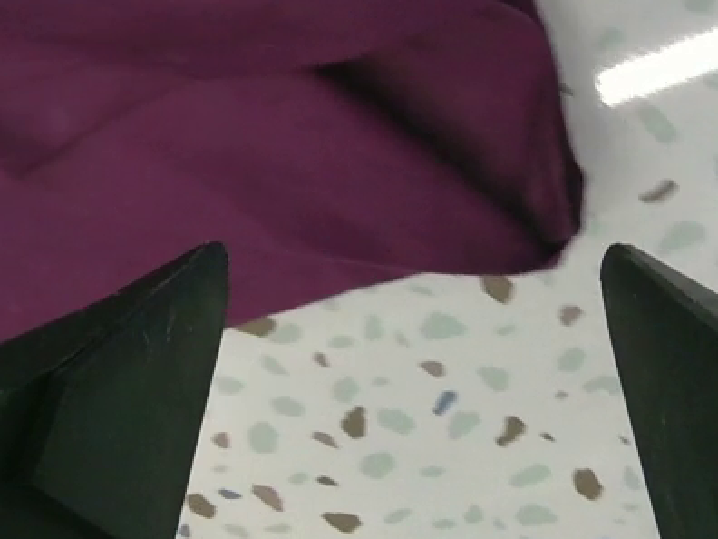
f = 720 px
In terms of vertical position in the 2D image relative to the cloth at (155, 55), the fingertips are further down.
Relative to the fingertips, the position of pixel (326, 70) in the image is higher.
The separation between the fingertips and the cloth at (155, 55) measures 6 in.
